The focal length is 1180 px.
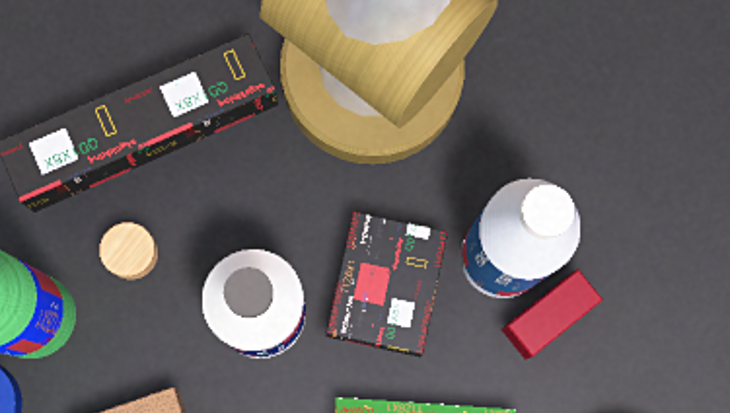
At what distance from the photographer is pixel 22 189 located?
81.9 centimetres

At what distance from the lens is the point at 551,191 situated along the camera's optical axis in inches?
26.78

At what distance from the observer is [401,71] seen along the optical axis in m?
0.693

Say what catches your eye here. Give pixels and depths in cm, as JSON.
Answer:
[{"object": "cylinder", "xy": [129, 250], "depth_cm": 83.5}]

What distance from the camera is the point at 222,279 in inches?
29.20

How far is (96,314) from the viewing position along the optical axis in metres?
0.847

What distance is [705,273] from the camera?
2.838 feet

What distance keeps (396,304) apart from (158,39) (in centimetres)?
26.9

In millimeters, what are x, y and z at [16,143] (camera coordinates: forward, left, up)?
(825, 243, 44)

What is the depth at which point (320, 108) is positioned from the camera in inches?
33.20

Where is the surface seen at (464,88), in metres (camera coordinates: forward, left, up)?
(0.886, -0.075, 0.089)

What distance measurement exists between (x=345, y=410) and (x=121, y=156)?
9.28 inches

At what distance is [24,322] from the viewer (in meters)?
0.720
